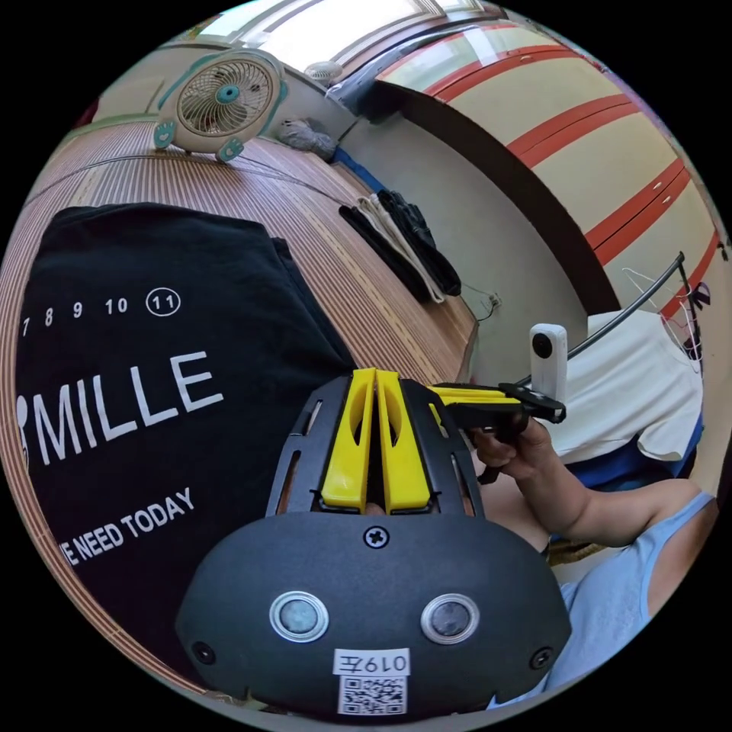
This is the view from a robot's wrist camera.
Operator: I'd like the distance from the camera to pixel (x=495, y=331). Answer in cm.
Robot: 148.0 centimeters
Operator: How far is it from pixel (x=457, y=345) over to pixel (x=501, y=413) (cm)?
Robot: 61.8 centimeters
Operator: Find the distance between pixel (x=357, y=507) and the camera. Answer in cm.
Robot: 6.1 centimeters
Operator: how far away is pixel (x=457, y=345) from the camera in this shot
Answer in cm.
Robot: 71.7 centimeters
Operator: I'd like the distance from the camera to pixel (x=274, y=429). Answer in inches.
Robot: 6.7 inches
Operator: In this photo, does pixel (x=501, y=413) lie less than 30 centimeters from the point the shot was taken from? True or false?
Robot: true
